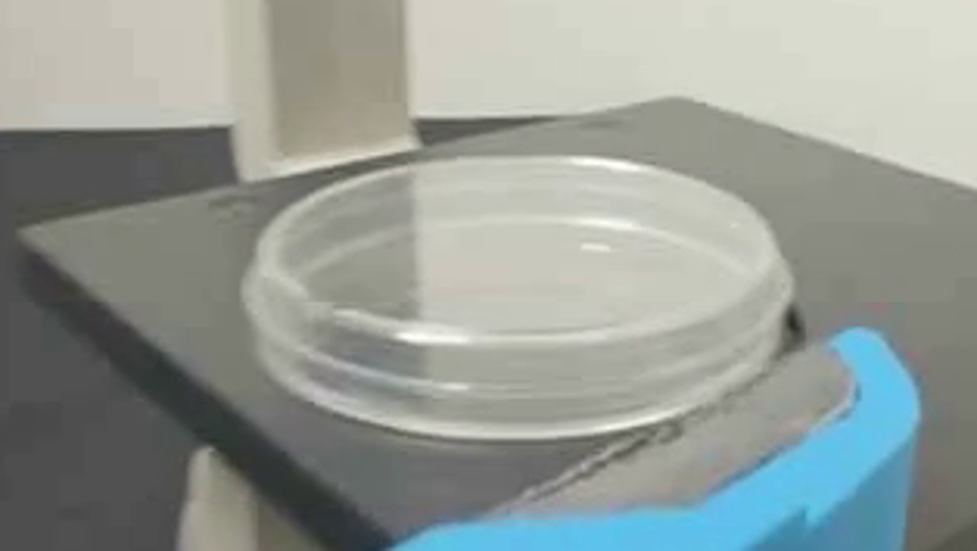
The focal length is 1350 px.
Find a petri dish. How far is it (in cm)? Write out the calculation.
Pixel: (474, 297)
Endpoints: (247, 308), (791, 288)
Size in the image = sqrt((791 - 247)^2 + (308 - 288)^2) = 544 px
True size ≈ 8.8 cm
Distance from the camera = focal length * true size / size in the image = 1350 * 8.8 / 544 = 21.8 cm
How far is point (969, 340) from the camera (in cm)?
22.7
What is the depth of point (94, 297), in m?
0.239
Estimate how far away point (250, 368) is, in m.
0.215
